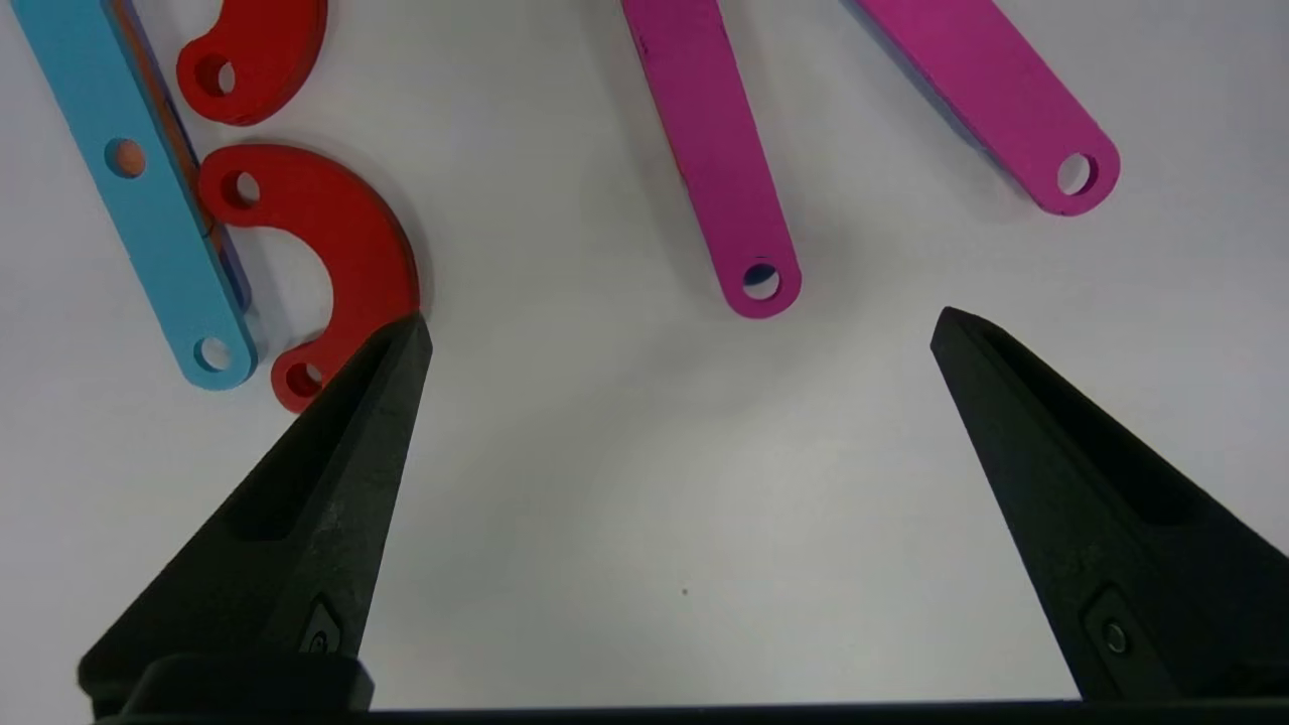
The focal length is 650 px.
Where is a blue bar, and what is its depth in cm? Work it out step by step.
Position in the image: (151, 190)
Opposite edges: (104, 202), (196, 159)
Size in pixels = sqrt((196 - 104)^2 + (202 - 159)^2) = 102 px
Real size: about 2.3 cm
Depth = focal length * real size / size in pixels = 650 * 2.3 / 102 = 14.7 cm
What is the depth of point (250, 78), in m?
0.154
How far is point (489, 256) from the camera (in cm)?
17.2
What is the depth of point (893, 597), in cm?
19.7
